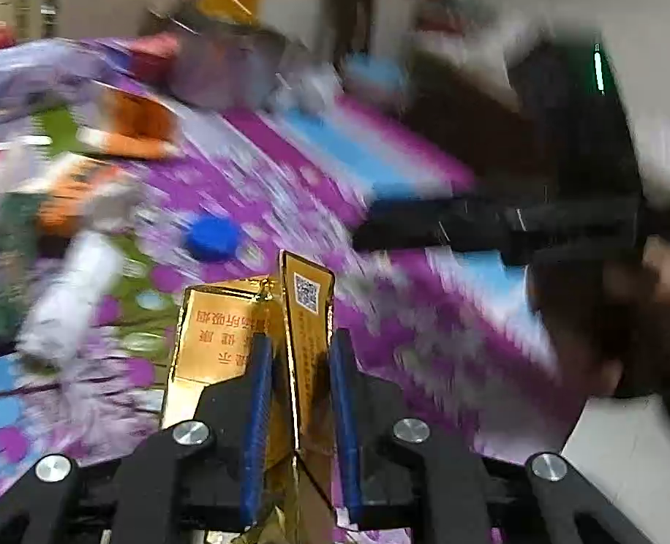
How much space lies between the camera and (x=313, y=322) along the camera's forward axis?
0.415 feet

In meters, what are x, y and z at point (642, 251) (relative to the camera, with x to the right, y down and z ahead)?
(0.143, -0.006, 0.172)

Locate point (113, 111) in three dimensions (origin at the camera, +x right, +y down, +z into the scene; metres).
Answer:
(-0.196, -0.141, 0.345)

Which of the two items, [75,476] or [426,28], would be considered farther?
[426,28]

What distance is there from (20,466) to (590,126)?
28.5 centimetres

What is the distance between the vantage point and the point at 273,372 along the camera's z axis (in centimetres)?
11.6

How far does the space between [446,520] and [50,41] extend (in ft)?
1.705

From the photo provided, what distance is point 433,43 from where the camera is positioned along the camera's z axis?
4.321 feet

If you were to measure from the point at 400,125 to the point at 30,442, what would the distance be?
1591mm

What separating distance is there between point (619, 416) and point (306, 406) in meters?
1.647

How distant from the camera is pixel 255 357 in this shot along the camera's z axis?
10.6 cm

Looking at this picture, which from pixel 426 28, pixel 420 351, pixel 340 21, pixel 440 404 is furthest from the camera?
pixel 426 28

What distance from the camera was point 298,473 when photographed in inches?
4.01

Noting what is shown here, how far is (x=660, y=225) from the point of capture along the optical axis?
165 millimetres

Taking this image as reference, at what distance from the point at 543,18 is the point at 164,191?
2.171 meters

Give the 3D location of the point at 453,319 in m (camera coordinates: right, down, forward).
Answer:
(0.083, 0.034, 0.308)

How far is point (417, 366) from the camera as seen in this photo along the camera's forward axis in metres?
0.263

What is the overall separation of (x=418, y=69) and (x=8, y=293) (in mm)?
1144

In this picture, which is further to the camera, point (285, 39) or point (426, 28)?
point (426, 28)

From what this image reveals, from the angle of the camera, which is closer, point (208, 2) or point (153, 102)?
point (153, 102)

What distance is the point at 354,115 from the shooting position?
0.577 meters

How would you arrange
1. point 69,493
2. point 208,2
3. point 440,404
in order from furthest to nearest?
point 208,2 > point 440,404 > point 69,493

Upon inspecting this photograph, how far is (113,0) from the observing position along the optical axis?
1.234m
